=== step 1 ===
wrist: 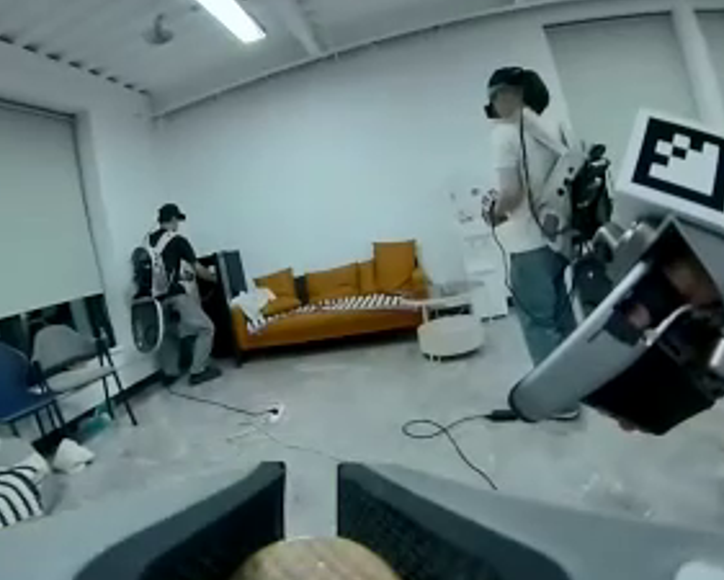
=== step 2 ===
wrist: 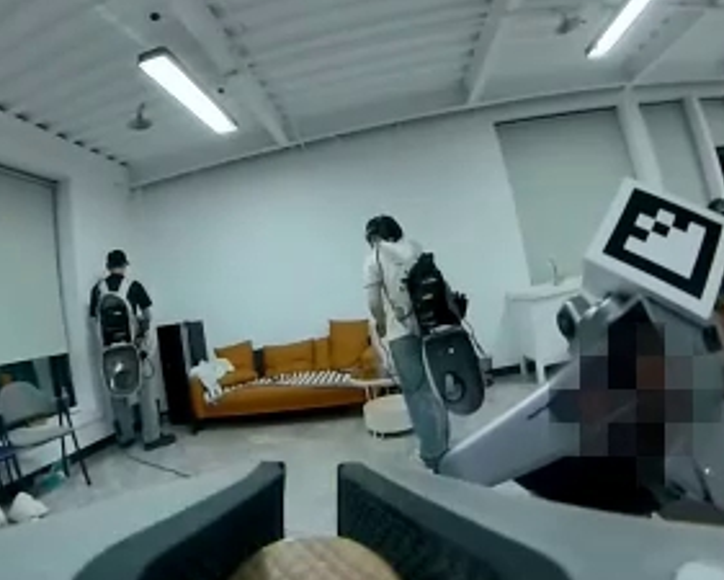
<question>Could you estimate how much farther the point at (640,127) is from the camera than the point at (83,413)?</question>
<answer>86 cm</answer>
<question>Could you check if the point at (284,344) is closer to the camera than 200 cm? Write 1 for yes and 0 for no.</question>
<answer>0</answer>
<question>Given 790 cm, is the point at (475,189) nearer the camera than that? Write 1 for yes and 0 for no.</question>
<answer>1</answer>
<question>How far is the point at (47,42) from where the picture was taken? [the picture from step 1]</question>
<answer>205 cm</answer>
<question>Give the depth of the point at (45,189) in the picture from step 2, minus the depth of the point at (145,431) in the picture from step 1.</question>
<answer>67 cm</answer>
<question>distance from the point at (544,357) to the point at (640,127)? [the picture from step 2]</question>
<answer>286 cm</answer>
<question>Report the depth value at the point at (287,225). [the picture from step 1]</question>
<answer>377 cm</answer>
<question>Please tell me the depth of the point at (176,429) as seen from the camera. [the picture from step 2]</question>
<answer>344 cm</answer>
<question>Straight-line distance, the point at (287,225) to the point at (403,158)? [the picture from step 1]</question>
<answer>130 cm</answer>
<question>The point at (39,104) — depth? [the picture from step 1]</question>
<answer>236 cm</answer>
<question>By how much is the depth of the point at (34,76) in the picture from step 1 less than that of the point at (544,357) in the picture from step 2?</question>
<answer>119 cm</answer>
